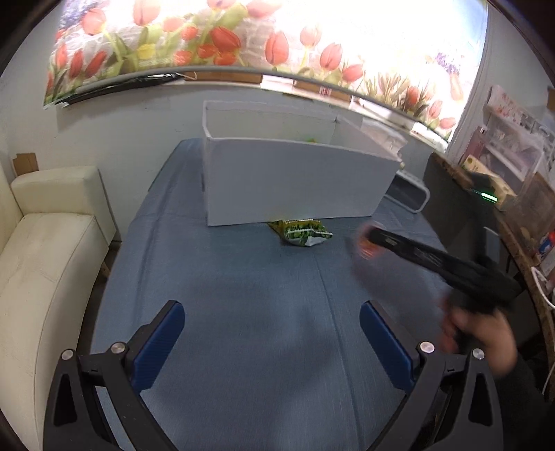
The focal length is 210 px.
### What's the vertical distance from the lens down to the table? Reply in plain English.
The camera is at 7.8 inches.

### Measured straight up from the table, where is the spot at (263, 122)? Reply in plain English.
Its height is 3.2 inches.

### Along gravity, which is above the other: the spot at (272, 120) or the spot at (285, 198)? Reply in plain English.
It's the spot at (272, 120).

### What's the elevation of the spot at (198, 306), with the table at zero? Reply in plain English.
Its height is 0.0 inches.

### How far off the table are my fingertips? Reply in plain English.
I'd estimate 3.2 inches.

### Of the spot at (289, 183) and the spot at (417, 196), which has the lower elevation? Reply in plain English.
It's the spot at (417, 196).

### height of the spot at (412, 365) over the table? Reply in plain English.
Its height is 5.3 inches.

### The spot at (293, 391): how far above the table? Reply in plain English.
Its height is 0.0 inches.

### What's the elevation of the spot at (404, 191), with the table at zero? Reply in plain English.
It's 1.4 inches up.

